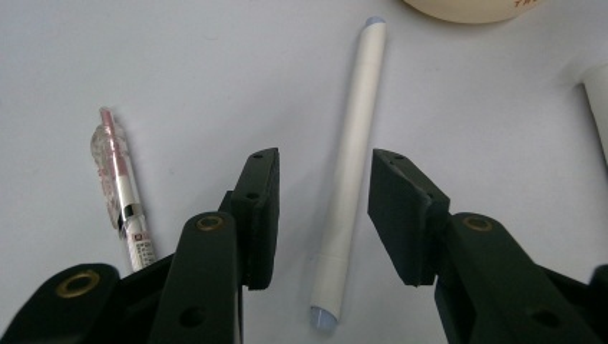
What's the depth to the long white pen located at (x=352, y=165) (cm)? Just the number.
14.7
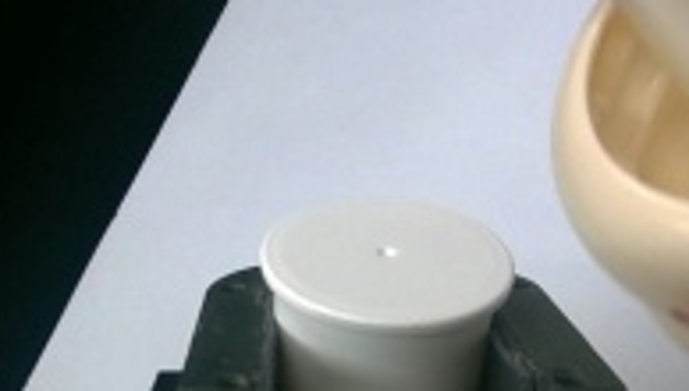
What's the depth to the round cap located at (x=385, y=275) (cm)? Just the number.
8.9
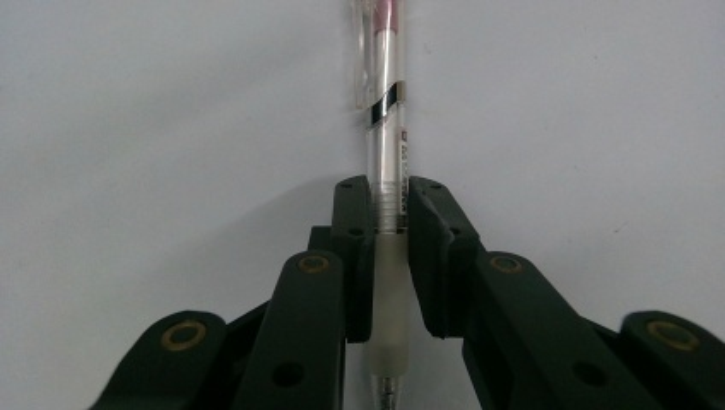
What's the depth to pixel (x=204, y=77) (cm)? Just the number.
11.5
